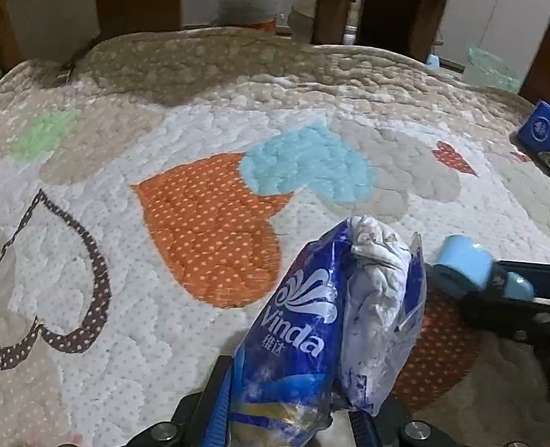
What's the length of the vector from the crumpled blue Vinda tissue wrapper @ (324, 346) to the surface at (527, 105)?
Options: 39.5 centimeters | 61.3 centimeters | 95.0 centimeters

39.5 centimeters

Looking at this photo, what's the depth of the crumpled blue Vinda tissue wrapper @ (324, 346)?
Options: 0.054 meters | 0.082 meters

0.082 meters

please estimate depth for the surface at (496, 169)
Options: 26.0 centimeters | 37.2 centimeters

26.0 centimeters

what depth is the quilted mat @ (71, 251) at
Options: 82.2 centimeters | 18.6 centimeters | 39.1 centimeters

18.6 centimeters

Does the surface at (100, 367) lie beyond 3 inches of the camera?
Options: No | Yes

Yes

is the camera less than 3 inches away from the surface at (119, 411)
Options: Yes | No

No

